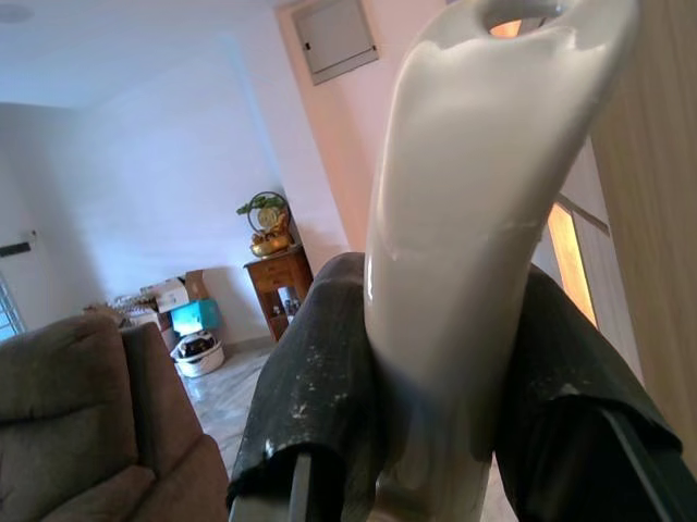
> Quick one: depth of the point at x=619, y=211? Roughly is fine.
80 cm.
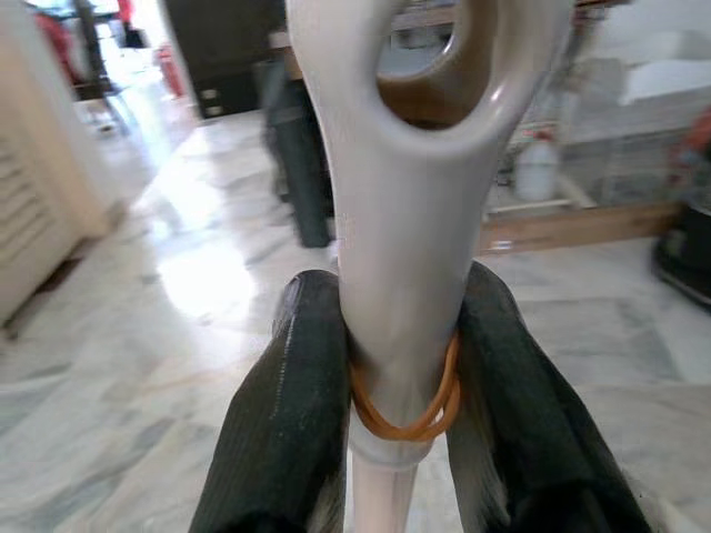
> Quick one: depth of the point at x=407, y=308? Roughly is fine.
7 cm.
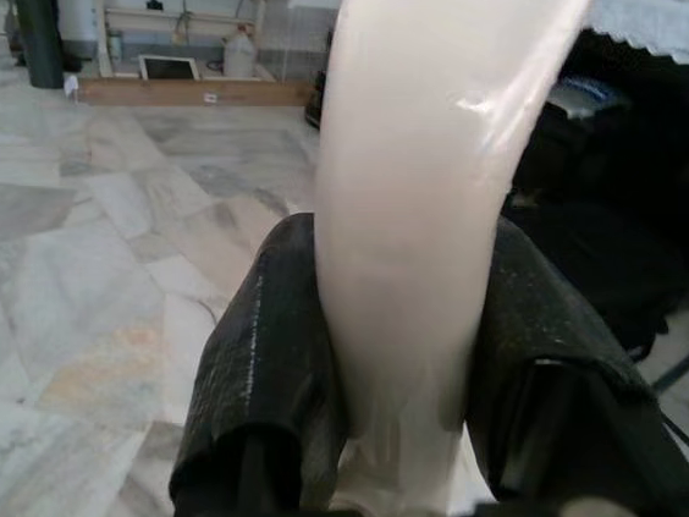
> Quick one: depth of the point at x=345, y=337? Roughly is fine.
6 cm.
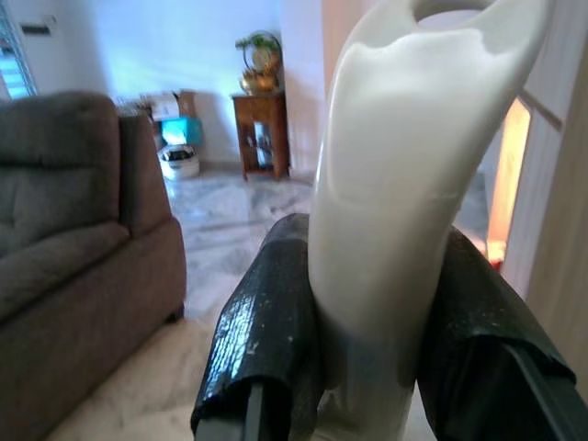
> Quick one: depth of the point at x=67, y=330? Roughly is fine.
101 cm.
